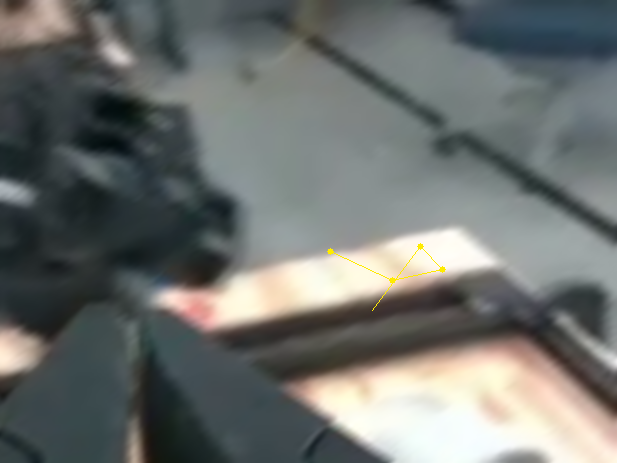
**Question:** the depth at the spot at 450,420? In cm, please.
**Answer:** 70.0 centimeters, roughly.

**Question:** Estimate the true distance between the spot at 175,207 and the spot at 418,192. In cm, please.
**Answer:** I get 256.1 centimeters.

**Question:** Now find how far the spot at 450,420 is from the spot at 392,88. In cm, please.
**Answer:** Straight line: 330.2 centimeters.

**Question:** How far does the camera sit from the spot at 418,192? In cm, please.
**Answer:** Its depth is about 307.9 centimeters.

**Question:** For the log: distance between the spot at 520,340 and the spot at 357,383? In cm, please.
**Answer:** It's about 14.3 centimeters.

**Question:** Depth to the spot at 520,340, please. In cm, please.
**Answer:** Looks like 84.6 centimeters.

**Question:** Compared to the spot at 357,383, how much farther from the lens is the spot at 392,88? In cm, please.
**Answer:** Looks like 312.2 centimeters.

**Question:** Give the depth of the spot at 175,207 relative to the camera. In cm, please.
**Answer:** Depth: 55.1 centimeters.

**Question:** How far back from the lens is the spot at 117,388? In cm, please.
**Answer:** 8.2 centimeters.

